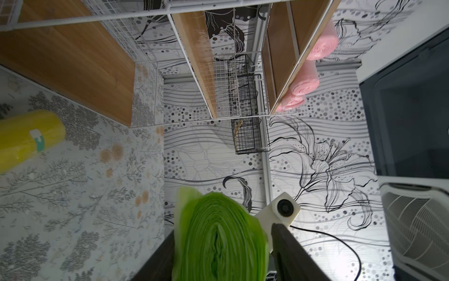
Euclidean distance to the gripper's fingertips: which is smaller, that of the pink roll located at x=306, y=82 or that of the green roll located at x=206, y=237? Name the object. The green roll
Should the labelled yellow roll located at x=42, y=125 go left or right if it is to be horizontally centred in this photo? Right
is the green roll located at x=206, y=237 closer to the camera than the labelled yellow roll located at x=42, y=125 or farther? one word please Closer
